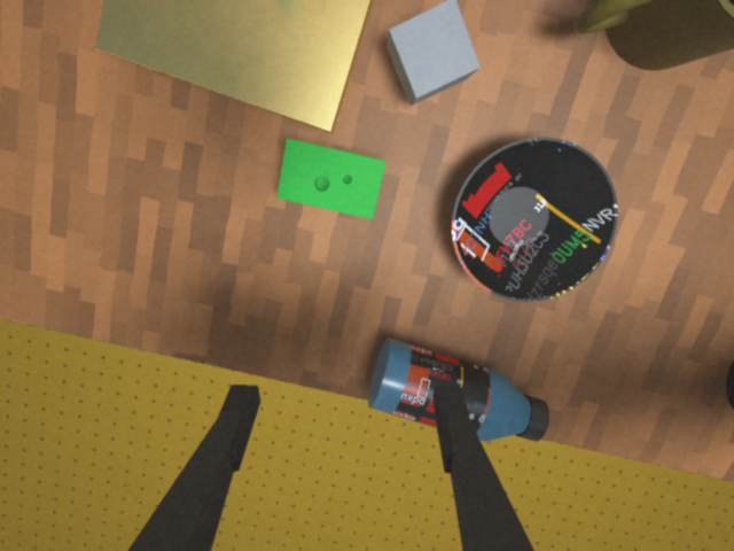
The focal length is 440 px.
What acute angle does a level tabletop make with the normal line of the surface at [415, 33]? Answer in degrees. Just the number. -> 90
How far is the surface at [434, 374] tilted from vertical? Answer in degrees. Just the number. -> 43
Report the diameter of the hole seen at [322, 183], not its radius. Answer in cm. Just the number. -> 1
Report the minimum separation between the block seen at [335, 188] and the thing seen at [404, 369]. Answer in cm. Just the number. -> 8
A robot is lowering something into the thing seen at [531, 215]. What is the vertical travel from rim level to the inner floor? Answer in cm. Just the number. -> 3
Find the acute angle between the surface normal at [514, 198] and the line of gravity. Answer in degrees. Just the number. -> 0
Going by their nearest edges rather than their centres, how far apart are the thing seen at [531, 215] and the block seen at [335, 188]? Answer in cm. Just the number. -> 5
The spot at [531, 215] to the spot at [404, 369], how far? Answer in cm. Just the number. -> 14
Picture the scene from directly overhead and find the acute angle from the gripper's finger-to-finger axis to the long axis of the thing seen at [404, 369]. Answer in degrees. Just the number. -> 18
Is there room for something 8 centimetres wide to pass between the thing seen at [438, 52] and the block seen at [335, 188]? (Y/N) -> N
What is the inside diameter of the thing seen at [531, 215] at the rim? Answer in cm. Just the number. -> 10
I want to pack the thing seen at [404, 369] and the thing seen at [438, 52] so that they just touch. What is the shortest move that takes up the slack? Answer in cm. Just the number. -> 16
